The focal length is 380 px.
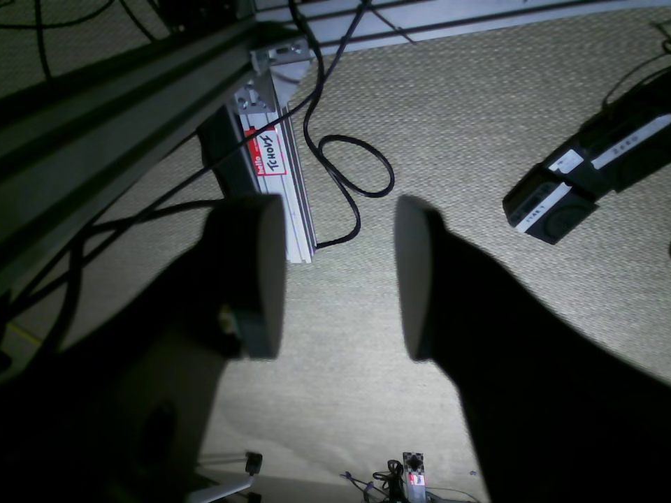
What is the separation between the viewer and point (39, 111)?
20.2 cm

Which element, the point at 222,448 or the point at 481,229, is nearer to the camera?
the point at 481,229

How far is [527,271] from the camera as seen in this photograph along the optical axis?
0.718m

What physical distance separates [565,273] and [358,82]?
512 millimetres

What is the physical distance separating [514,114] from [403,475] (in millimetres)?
1204

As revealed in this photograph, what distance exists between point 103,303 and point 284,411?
0.594 meters

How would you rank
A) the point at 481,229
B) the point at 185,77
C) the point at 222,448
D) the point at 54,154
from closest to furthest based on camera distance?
1. the point at 54,154
2. the point at 185,77
3. the point at 481,229
4. the point at 222,448

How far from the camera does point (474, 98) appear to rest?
55.2cm

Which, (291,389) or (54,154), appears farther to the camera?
(291,389)

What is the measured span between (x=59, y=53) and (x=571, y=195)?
3.143 feet

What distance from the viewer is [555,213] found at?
0.596 meters

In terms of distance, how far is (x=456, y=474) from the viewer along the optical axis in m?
1.239

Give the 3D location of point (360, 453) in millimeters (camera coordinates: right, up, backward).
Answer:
(82, -657, -1244)

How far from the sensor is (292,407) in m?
1.136

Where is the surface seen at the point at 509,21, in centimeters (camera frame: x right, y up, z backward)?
(20.2, 26.6, -43.8)

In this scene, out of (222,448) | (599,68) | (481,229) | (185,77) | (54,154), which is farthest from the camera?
(222,448)

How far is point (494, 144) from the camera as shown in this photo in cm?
58.7

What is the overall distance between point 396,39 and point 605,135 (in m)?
0.311

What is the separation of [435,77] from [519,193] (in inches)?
8.94

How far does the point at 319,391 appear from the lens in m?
1.063

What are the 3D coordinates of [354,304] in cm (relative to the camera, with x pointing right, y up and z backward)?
(4.3, -11.6, -84.0)

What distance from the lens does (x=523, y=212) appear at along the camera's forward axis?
0.605 meters
